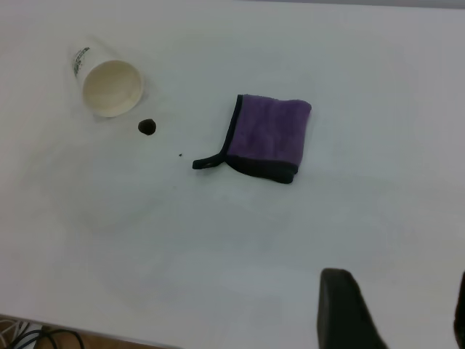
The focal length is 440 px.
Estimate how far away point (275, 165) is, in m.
0.562
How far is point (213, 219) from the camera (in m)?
0.544
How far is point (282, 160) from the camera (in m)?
0.565
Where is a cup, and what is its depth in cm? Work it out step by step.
Location: (110, 83)
Edge pixels: (82, 98), (121, 58)
Span in the image = sqrt((121 - 82)^2 + (98 - 58)^2) = 56 px
Actual span: about 7.9 cm
Depth = focal length * actual span / span in the image = 440 * 7.9 / 56 = 62.1 cm
